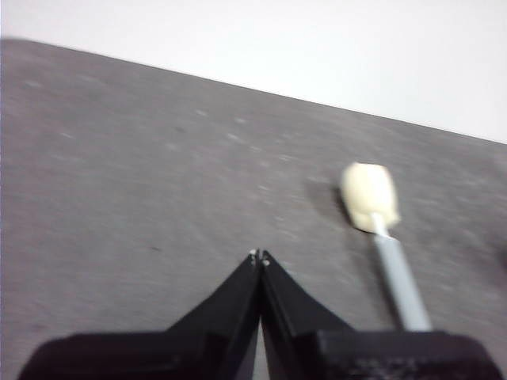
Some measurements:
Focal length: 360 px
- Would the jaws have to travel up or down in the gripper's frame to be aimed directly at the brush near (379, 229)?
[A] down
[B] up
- A
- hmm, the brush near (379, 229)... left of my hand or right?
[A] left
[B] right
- B
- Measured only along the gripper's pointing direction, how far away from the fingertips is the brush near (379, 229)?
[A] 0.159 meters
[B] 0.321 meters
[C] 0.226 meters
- C
